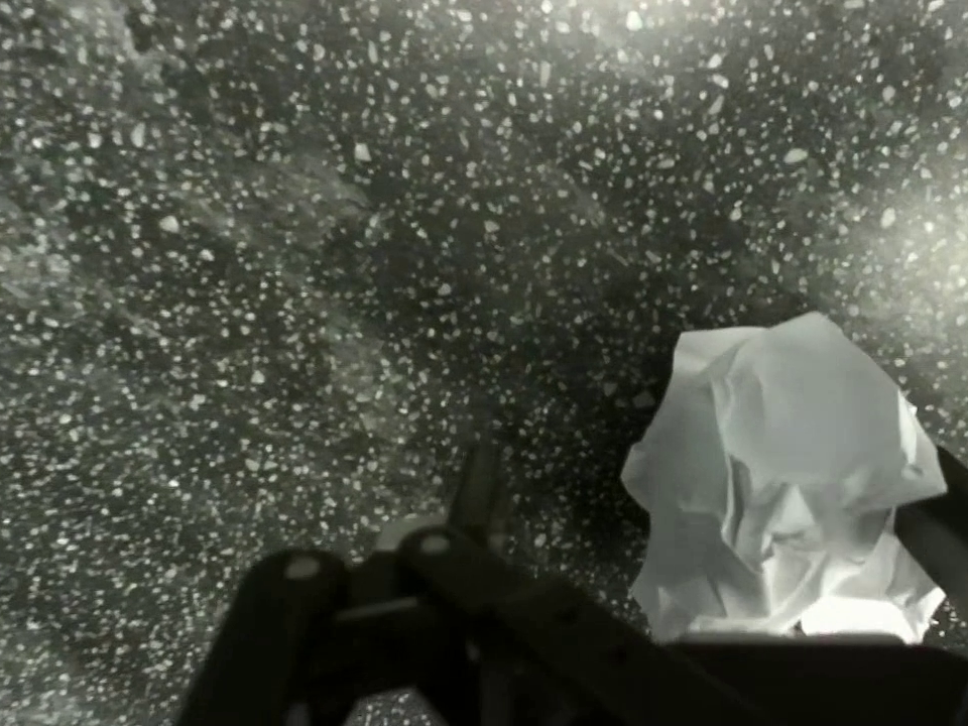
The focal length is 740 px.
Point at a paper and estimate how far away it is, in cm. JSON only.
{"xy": [783, 455], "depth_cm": 14.3}
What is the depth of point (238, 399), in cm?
19.7
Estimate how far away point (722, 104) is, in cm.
16.8
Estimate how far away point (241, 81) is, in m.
0.169
